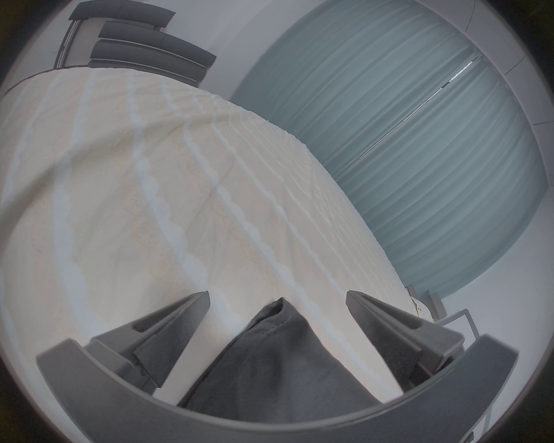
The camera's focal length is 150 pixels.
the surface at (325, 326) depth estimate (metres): 0.152
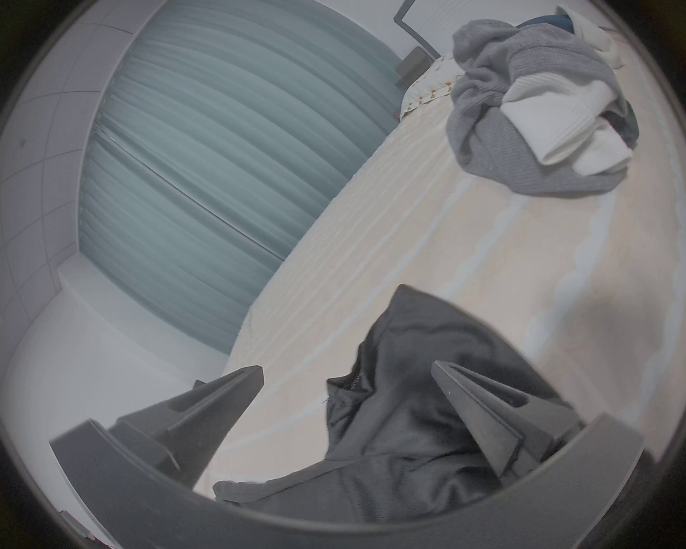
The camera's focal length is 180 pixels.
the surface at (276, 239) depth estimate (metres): 1.377
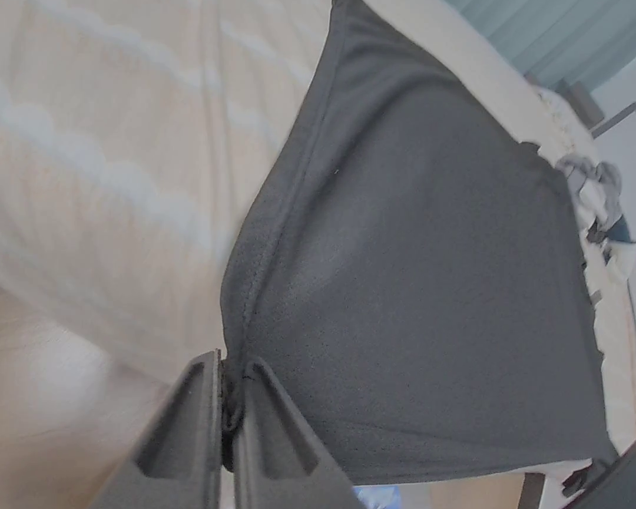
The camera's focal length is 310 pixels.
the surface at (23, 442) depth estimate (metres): 0.273
